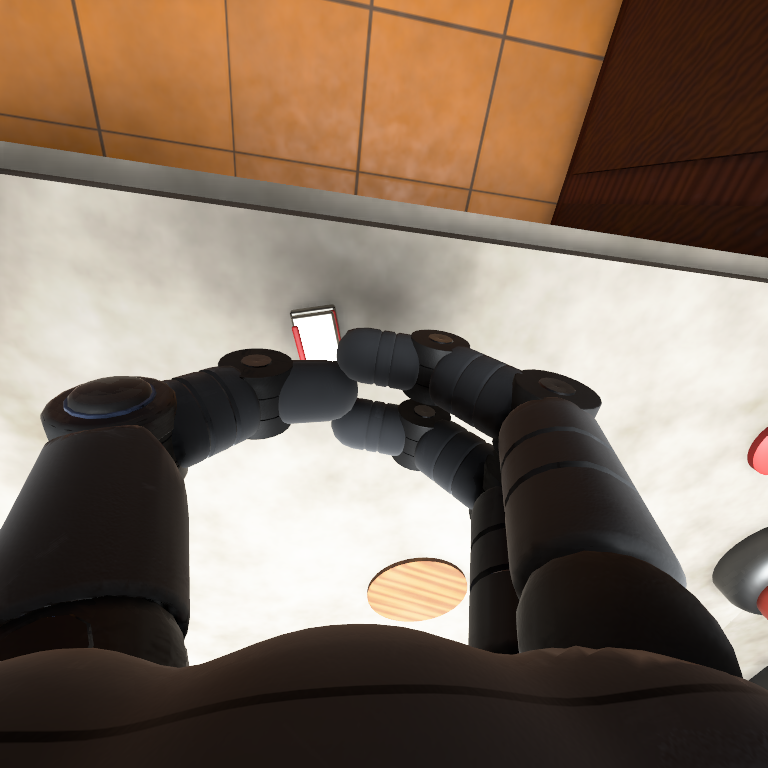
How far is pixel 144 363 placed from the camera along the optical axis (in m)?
0.22

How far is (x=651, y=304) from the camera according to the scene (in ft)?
0.74

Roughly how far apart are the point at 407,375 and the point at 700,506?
37.8cm

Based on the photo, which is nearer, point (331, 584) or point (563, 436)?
point (563, 436)

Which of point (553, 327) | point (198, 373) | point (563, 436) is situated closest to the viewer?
point (563, 436)

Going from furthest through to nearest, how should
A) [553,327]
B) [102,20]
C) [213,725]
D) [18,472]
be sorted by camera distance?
[102,20] > [18,472] > [553,327] > [213,725]

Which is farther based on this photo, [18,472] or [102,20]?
[102,20]

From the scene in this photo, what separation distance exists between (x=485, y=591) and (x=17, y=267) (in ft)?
0.91

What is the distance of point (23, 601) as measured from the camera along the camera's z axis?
44mm

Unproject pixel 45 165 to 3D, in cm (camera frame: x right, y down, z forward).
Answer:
(-21.5, -13.9, 21.9)

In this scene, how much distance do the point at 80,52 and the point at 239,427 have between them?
1.22m

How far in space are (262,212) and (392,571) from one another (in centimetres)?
32.0

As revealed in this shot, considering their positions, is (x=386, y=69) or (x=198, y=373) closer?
(x=198, y=373)

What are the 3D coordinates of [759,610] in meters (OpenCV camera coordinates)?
(0.391, 0.236, 0.358)

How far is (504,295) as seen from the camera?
217 millimetres

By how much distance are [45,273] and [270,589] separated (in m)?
0.32

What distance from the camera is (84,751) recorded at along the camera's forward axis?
0.03 metres

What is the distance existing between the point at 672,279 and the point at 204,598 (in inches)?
18.65

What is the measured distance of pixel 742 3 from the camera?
532mm

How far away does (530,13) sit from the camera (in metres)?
0.80

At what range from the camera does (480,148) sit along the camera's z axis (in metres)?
0.92

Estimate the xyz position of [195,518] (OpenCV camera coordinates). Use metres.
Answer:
(-0.159, 0.113, 0.290)

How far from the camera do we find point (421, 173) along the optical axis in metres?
0.94
